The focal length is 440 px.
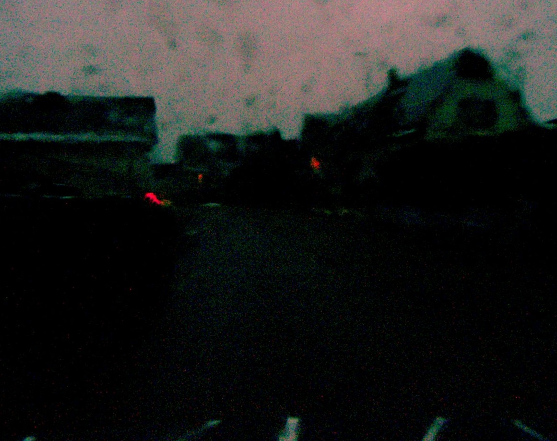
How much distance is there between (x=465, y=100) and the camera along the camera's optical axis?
21036 millimetres

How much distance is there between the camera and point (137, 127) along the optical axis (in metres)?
33.0

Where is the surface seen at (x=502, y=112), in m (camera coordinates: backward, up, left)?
(-21.40, 5.39, -11.26)

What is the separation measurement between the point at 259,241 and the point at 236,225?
9259 millimetres

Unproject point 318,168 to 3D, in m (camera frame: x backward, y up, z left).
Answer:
(-39.65, 4.68, -3.61)

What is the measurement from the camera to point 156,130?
109 ft

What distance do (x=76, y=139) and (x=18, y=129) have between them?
3683 millimetres

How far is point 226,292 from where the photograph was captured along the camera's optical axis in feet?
25.9

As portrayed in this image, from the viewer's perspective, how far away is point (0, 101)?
1297 inches

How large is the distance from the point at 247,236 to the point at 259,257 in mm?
6147

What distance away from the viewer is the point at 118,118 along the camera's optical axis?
110 feet

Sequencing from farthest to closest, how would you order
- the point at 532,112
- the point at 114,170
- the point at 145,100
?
the point at 145,100 → the point at 114,170 → the point at 532,112

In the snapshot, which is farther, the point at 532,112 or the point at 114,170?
the point at 114,170

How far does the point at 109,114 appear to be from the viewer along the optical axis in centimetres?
3391

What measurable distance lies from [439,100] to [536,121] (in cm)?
525

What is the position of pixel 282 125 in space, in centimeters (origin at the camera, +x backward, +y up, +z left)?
(-4839, 1053, -45)

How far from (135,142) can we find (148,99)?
6.87m

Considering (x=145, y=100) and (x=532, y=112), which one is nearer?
(x=532, y=112)

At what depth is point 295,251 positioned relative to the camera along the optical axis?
12.6 meters

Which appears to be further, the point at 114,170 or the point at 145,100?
the point at 145,100

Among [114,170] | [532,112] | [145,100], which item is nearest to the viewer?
[532,112]

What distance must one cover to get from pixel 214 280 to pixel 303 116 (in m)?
56.7

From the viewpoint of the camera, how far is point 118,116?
33.7m
